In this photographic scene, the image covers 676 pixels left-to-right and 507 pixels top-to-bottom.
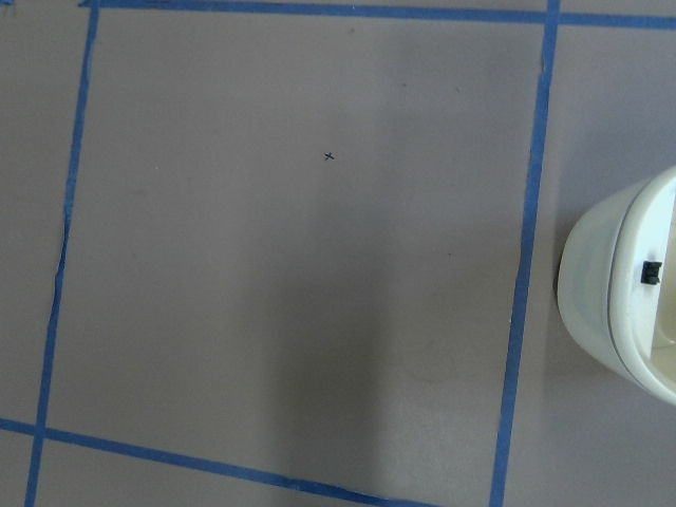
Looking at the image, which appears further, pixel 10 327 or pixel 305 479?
pixel 10 327

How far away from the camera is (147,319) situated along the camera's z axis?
17.13 inches

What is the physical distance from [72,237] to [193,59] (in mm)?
196

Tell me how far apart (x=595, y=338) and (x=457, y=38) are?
0.841 feet

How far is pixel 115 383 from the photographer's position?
17.24 inches

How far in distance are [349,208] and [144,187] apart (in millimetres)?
187

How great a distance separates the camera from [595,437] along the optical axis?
375mm

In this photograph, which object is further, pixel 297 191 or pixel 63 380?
pixel 63 380

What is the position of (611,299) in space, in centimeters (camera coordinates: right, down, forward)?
(14.3, 2.5, 25.7)

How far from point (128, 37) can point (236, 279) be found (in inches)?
9.60

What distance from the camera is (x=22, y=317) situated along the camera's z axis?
0.454 m

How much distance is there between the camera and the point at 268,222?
420mm

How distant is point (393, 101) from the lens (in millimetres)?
407

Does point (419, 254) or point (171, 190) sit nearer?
point (419, 254)

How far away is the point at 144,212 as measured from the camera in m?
0.438

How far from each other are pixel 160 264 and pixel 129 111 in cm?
14.3

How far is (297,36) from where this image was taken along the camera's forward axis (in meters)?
0.421

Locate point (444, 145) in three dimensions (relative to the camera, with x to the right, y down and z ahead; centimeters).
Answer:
(8.6, -8.7, 39.9)

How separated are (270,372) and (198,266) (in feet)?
0.367

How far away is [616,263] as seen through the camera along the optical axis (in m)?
0.255

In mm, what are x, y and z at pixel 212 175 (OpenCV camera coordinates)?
(-111, -67, 429)
